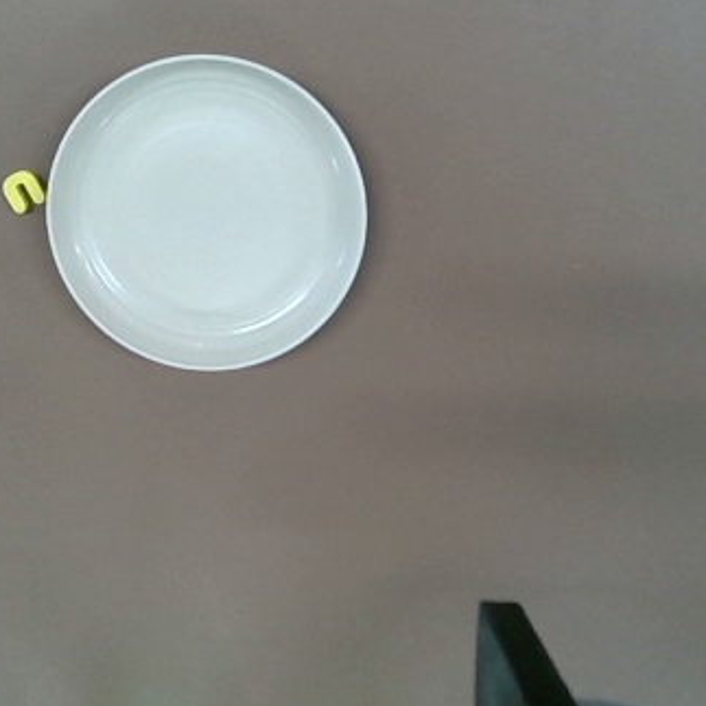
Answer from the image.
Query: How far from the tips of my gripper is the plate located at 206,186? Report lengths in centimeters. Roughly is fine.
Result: 40
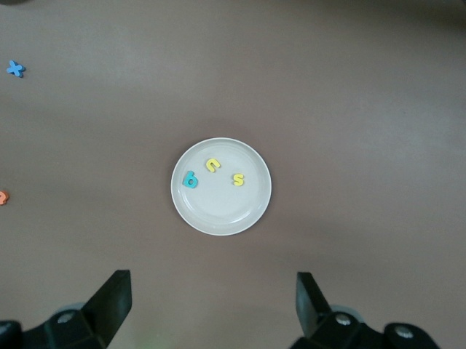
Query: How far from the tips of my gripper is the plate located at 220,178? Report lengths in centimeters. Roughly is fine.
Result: 42
